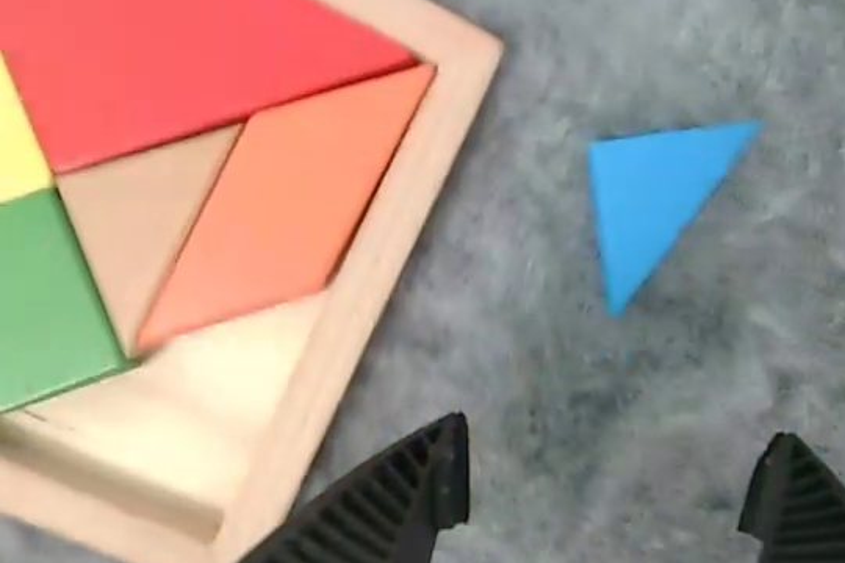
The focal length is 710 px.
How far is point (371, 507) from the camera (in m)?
0.101
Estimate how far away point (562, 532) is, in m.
0.153
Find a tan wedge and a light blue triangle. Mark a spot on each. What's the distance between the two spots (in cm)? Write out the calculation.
Tan wedge: pixel (133, 216), depth ≈ 13.3 cm
Light blue triangle: pixel (658, 202), depth ≈ 14.3 cm
Gap across the image ≈ 10.0 cm
Depth gap = 14.3 - 13.3 = 1.0 cm
Total distance = √(gap across the image² + depth gap²) = √(10.0² + 1.0²) = 10.0 cm
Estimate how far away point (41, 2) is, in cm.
12.9
